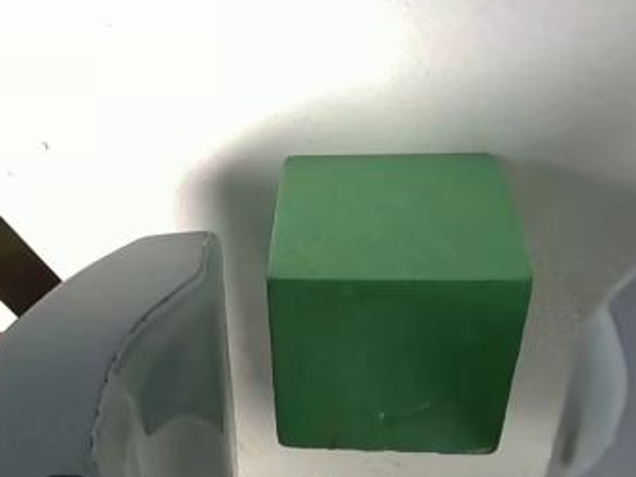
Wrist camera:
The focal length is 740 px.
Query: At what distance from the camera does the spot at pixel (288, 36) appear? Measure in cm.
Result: 13.5 centimetres, roughly.
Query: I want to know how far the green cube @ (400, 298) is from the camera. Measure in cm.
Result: The camera is 11.5 centimetres from the green cube @ (400, 298).
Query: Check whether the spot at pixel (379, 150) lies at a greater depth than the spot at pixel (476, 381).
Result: yep
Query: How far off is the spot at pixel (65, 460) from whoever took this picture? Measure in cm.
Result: Approximately 7.2 centimetres.
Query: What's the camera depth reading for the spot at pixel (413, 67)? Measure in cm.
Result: The camera is 13.8 centimetres from the spot at pixel (413, 67).
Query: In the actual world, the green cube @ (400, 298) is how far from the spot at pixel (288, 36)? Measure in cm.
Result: Looks like 5.2 centimetres.
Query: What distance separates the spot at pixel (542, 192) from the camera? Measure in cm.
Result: Depth: 15.2 centimetres.
